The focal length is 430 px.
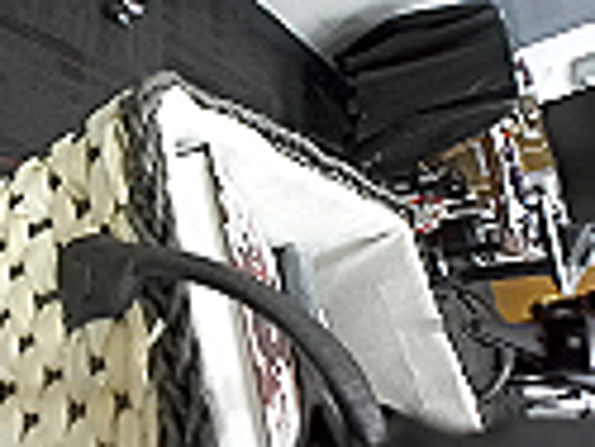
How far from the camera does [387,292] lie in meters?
0.458

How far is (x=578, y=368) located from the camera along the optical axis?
388 mm

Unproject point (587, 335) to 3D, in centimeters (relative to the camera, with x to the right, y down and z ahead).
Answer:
(25.2, 9.8, 39.0)

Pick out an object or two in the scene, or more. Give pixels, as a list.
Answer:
- dark loop handle [230,282]
- basket [45,344]

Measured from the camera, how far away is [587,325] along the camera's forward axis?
15.48 inches

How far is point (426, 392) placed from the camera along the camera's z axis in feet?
1.401

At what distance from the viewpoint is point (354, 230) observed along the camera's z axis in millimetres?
443

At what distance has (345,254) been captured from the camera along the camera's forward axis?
476 mm

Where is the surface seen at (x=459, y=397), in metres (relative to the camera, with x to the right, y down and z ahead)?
(0.152, 0.164, 0.411)

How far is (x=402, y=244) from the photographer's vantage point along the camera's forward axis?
1.531 ft

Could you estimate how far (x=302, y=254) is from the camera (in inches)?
16.52
